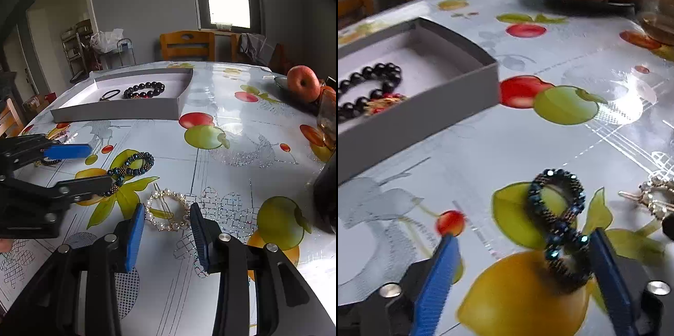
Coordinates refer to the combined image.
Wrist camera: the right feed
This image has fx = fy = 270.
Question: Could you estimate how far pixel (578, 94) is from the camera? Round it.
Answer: 9 inches

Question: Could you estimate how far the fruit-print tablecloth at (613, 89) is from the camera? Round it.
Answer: 9 inches

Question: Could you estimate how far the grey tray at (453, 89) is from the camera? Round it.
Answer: 7 inches

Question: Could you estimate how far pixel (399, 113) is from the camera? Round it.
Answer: 6 inches

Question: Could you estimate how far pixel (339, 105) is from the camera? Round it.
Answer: 9 inches

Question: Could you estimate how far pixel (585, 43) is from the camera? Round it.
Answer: 11 inches

